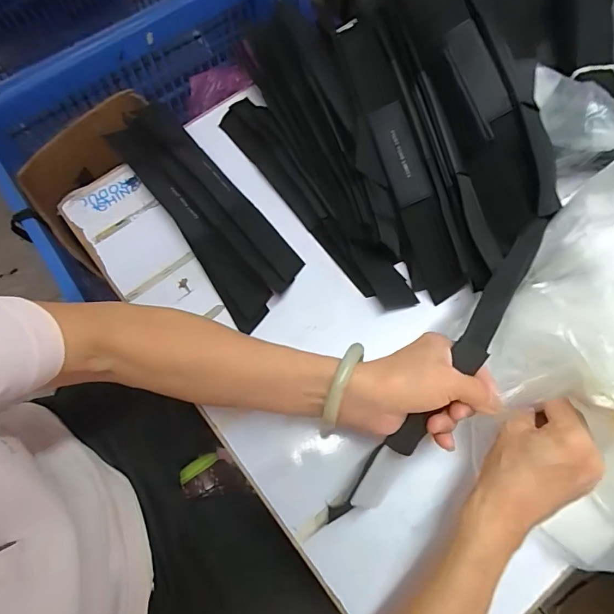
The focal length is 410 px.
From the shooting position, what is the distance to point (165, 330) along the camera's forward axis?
1.002 ft

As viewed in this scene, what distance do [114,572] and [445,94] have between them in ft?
1.791

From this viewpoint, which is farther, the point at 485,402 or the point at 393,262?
the point at 393,262

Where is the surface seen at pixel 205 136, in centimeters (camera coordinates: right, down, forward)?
(-12.5, -21.0, 51.1)

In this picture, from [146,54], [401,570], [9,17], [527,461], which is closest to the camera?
[527,461]

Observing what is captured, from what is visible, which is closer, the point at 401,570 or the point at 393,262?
the point at 401,570

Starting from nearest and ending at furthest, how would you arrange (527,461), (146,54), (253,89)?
(527,461), (253,89), (146,54)

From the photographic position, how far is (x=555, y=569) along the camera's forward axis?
13.72 inches

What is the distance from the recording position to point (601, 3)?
50.2 centimetres

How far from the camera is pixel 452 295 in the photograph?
0.435m

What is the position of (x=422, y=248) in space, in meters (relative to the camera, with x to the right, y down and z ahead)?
(0.118, -0.060, 0.430)

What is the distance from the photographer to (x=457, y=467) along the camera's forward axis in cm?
37.6

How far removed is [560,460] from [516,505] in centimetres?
4.4

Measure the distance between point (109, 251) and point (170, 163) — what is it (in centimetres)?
12.4

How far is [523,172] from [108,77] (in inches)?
39.31

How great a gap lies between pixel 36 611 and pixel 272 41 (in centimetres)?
58.3

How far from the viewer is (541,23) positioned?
1.629 feet

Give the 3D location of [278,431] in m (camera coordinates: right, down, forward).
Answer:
(-0.028, 0.121, 0.402)

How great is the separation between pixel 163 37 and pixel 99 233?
2.675 ft

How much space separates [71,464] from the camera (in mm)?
387

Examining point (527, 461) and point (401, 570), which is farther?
point (401, 570)

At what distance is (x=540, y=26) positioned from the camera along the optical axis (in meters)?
0.494

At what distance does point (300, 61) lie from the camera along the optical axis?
0.470m
